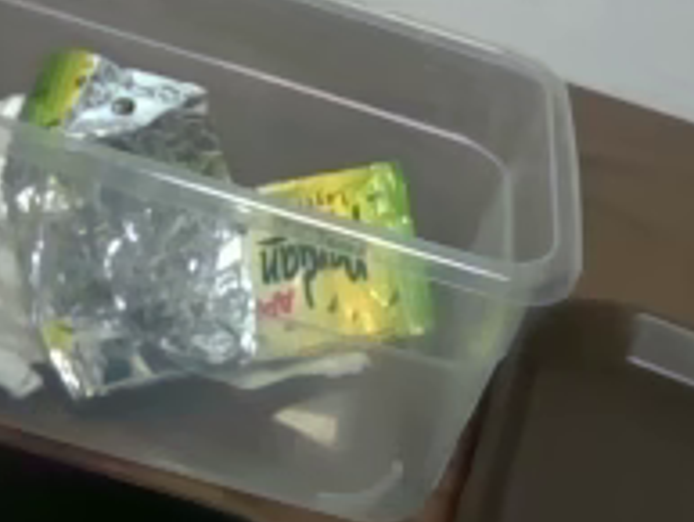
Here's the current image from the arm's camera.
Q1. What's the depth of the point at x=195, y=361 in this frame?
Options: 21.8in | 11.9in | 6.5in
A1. 11.9in

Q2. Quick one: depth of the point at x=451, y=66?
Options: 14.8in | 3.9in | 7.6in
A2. 14.8in

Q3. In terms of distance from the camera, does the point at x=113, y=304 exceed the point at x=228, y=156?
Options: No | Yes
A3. No

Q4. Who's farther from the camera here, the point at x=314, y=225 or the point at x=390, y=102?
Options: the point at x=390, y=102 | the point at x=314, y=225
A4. the point at x=390, y=102

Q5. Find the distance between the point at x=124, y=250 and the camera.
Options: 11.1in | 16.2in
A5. 11.1in

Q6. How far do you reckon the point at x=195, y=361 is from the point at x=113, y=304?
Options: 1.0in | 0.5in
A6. 1.0in

